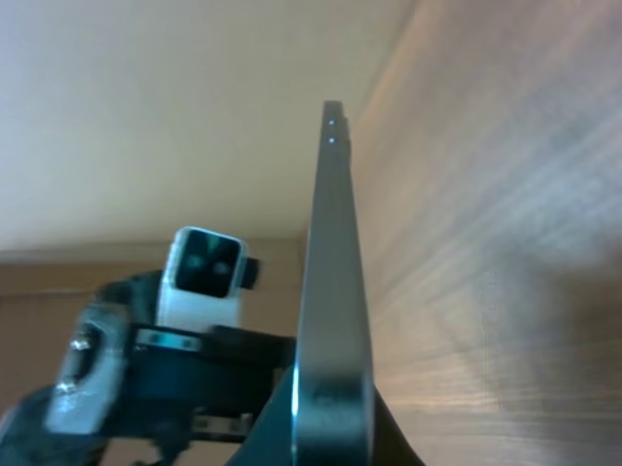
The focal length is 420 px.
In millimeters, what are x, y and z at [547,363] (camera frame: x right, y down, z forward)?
(155, 85, 268)

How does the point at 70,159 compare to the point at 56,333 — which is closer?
the point at 70,159

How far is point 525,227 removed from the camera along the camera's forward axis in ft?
0.94

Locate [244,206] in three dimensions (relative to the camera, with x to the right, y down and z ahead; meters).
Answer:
(-0.125, -0.050, 0.804)

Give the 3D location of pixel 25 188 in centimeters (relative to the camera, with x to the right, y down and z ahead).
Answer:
(-43.4, -6.8, 65.2)

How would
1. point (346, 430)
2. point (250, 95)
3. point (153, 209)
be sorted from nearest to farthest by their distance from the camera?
point (346, 430), point (250, 95), point (153, 209)

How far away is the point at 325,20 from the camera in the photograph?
1.379ft

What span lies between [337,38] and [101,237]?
648mm

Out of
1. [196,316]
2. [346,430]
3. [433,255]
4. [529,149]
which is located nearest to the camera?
[346,430]

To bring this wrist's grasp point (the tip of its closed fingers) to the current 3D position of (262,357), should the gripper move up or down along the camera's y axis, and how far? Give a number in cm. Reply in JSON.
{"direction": "down", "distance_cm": 3.9}

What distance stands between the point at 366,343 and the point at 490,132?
301mm

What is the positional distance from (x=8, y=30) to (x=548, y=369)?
20.82 inches

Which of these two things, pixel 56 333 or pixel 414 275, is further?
pixel 56 333

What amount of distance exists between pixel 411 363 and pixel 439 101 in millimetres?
276

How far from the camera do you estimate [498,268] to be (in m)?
0.31

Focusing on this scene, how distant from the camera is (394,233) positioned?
492 millimetres

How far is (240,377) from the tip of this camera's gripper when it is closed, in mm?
163

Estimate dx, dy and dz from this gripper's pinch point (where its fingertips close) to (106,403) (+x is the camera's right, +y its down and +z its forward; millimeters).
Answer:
(-110, 54, 128)

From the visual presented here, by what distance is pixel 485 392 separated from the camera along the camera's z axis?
33.3 cm

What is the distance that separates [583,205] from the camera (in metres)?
0.24

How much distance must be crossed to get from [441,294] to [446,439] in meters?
0.14

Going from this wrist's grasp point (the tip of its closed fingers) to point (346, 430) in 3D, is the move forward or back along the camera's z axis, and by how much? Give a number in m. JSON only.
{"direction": "back", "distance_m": 0.038}

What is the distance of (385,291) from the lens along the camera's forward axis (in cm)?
52.2

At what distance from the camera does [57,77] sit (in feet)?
1.48

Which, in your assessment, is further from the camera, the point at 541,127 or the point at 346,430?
the point at 541,127

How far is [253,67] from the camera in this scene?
0.47 metres

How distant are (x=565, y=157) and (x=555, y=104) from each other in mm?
35
